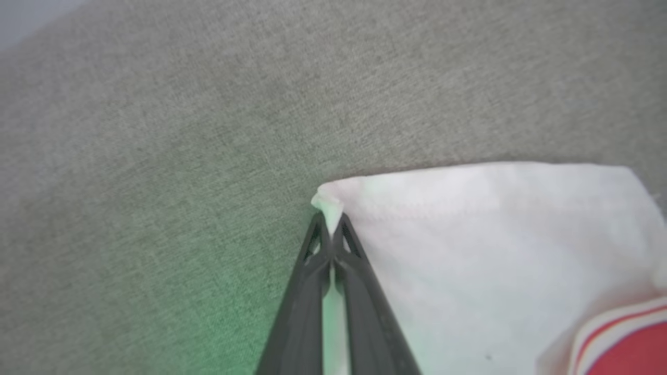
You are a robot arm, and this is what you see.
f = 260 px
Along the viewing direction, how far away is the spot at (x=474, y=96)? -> About 0.115 metres.
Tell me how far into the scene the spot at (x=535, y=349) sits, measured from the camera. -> Approximately 0.102 metres.
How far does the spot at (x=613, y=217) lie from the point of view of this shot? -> About 0.106 metres.
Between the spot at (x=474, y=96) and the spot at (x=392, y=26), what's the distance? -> My estimate is 0.050 metres.
